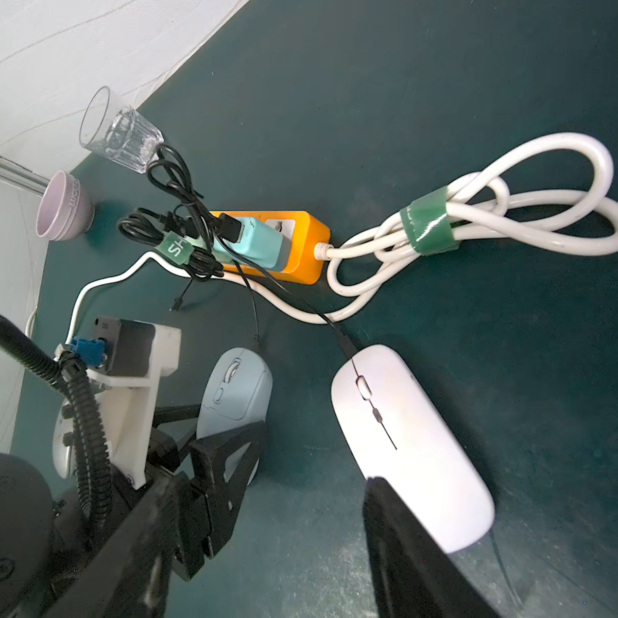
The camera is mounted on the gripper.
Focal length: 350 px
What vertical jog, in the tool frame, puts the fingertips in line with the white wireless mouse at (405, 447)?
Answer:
You'd move 72mm down.
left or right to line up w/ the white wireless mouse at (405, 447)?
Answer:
Confirmed: right.
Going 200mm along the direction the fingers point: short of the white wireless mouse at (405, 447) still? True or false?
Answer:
false
